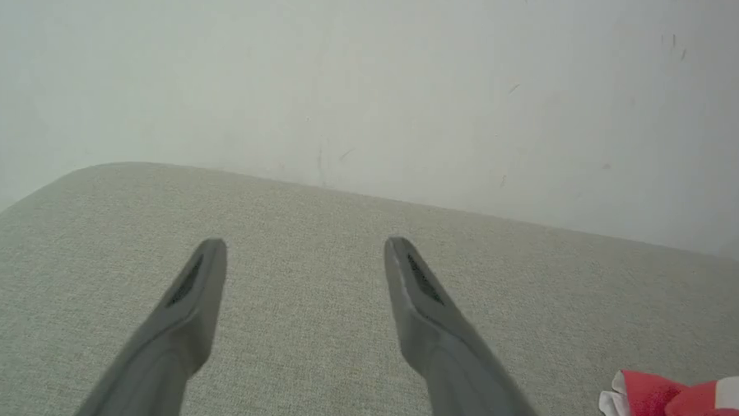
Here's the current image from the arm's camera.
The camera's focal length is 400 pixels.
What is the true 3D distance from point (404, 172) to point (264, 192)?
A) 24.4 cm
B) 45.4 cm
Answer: A) 24.4 cm
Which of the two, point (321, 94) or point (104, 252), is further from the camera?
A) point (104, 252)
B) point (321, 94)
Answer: B) point (321, 94)
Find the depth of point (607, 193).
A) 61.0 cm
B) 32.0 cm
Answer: A) 61.0 cm
